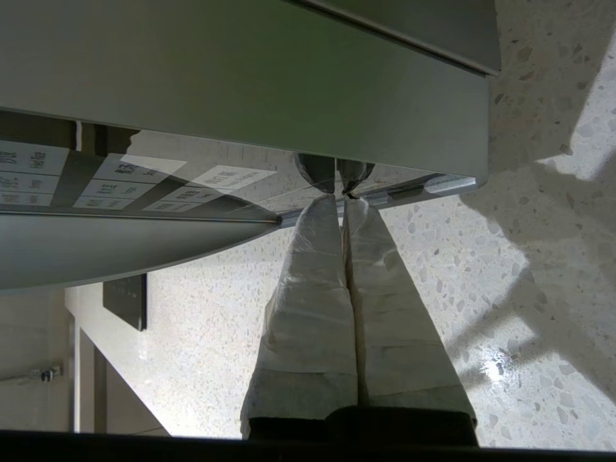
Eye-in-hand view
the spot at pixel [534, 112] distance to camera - 12.5 cm
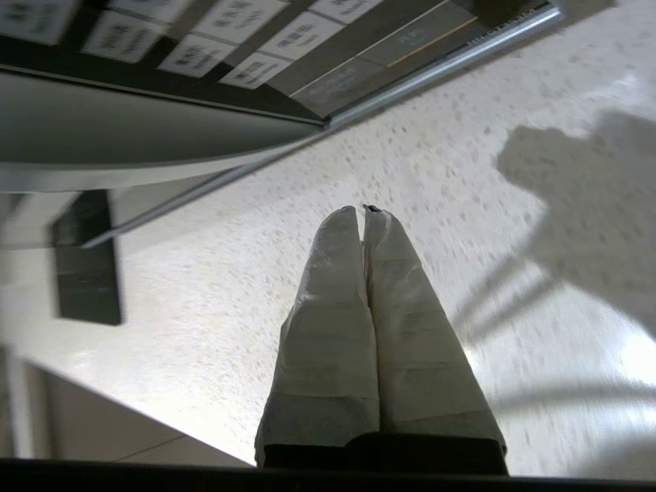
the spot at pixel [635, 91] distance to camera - 13.5 cm
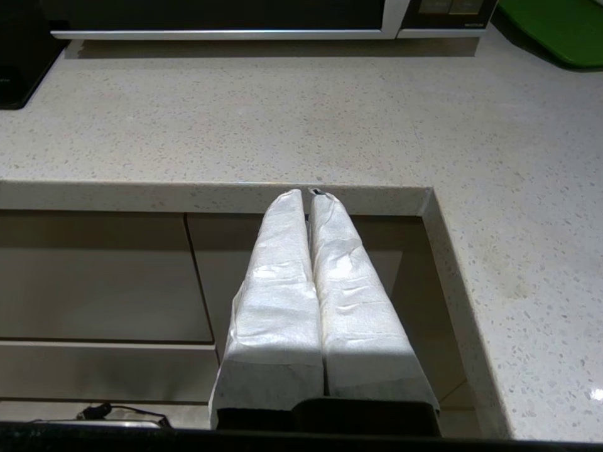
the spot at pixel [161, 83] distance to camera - 43.7 cm
